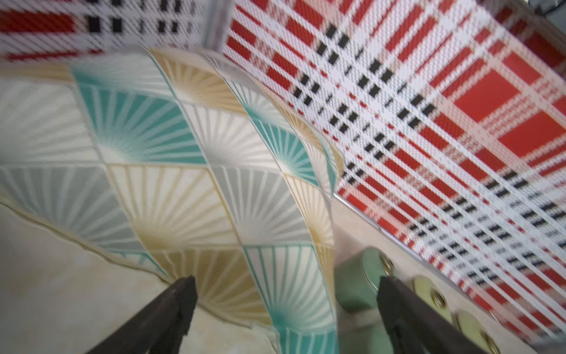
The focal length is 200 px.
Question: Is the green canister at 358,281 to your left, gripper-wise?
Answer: nope

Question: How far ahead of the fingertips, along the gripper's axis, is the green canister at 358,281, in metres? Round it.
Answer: 0.15 m

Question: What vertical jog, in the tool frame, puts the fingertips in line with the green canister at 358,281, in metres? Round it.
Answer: 0.19 m down

